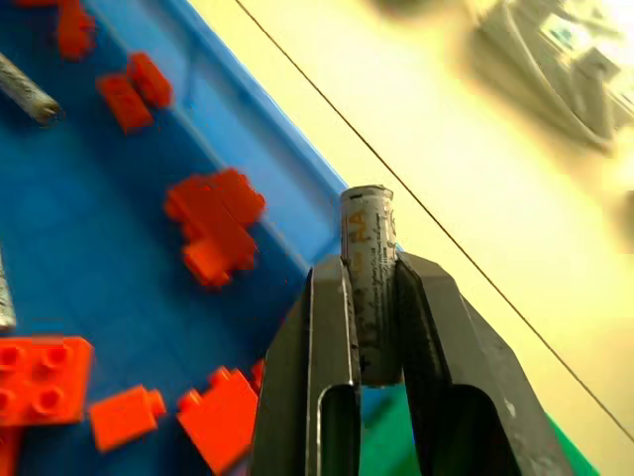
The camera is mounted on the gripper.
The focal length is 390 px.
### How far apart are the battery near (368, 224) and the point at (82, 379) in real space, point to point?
That's roughly 4.9 in.

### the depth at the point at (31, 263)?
I'd say 6.5 in.

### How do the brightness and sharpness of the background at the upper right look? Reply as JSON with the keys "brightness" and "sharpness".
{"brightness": "bright", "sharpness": "blurry"}

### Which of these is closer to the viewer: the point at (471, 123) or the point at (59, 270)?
Going with the point at (59, 270).

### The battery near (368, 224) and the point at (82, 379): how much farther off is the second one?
About 2.0 in further away.

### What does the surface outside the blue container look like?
It is a pale, cream or yellowish surface with a thin dark line running across it.

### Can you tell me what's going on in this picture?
A dark gripper holds a small cylindrical battery near the edge of a blue bin containing red toy bricks, with a pale surface beyond it.

